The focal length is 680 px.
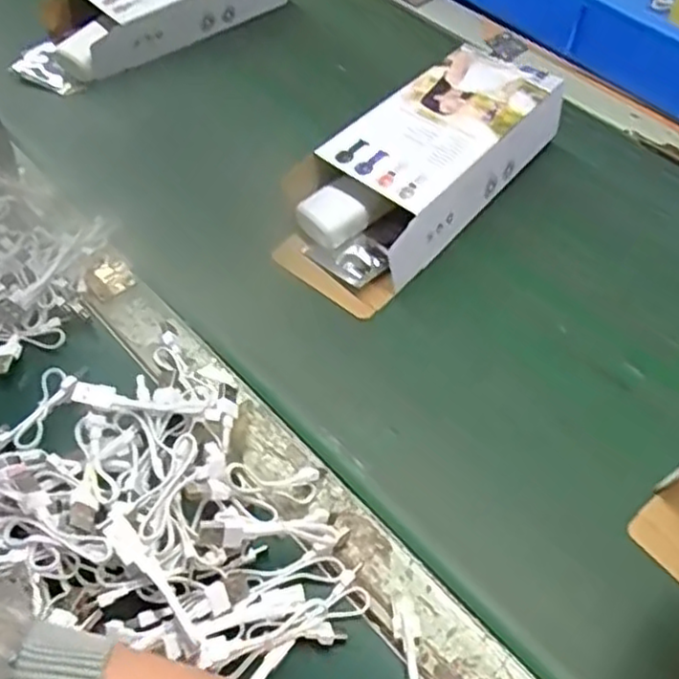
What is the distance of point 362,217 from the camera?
0.499 meters

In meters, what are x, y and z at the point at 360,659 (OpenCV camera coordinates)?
(0.010, 0.160, 0.339)

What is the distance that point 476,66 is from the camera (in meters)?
0.553

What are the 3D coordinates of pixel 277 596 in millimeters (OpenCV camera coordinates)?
(-32, 131, 347)

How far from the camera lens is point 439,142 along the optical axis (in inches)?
19.94

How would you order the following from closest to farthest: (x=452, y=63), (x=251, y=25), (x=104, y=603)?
(x=104, y=603) → (x=452, y=63) → (x=251, y=25)

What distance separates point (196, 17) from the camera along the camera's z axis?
2.106ft

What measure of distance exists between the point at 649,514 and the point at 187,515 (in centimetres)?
26.3

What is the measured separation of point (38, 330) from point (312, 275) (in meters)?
0.186

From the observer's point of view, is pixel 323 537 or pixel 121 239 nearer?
pixel 323 537

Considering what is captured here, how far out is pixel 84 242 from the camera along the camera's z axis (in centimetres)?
47.0

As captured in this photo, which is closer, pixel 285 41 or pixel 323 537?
pixel 323 537

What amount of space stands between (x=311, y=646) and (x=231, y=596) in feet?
0.154

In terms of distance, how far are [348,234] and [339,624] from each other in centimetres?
27.2

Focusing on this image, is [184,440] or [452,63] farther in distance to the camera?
[452,63]

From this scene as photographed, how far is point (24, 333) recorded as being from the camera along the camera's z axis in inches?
17.37

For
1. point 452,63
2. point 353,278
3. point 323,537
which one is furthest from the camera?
point 452,63

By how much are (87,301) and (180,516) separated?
17.5cm

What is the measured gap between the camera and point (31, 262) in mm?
443

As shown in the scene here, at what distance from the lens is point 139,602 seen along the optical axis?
1.114 feet

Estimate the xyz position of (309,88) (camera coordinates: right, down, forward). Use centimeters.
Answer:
(-3.7, -30.8, 83.2)

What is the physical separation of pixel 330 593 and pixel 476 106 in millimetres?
372

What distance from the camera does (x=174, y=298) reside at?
48.0 centimetres
